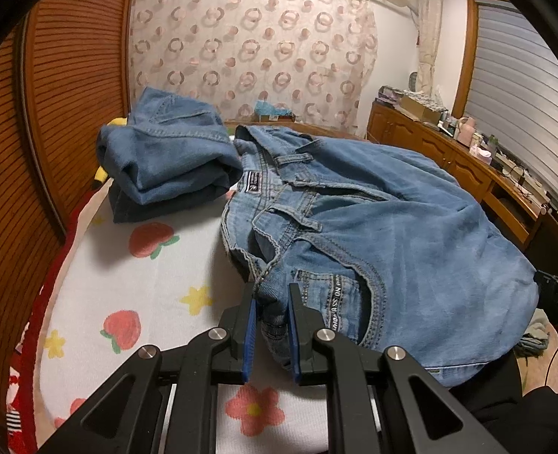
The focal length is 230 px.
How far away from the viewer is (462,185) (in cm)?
115.6

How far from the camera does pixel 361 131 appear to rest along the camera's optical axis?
2.20 meters

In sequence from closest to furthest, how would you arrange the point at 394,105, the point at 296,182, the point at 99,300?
the point at 99,300
the point at 296,182
the point at 394,105

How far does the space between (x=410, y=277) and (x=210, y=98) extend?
7.099 ft

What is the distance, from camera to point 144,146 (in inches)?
6.82

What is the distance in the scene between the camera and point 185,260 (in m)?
0.18

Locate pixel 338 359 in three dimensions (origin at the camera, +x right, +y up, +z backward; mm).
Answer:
(19, -41, -63)

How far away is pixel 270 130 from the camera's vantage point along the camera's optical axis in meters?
0.37

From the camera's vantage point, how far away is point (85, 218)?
0.49 meters

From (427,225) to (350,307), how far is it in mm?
161

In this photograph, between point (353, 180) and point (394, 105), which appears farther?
point (394, 105)

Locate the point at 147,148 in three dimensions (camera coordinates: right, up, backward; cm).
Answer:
(-11.7, 7.1, -17.5)

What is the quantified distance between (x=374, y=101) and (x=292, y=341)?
8.303ft

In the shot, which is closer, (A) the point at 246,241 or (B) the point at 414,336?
(B) the point at 414,336

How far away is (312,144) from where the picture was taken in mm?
329

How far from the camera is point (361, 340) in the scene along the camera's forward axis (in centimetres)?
13.1

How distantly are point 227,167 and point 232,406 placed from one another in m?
0.20

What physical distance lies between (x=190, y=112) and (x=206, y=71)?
191.1 cm

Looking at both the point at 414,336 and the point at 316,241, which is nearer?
the point at 414,336

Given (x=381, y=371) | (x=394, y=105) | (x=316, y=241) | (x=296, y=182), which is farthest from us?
(x=394, y=105)

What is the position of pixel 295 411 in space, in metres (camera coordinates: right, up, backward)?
(0.011, -0.108, -0.104)

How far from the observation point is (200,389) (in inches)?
1.93

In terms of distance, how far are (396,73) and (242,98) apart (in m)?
1.62
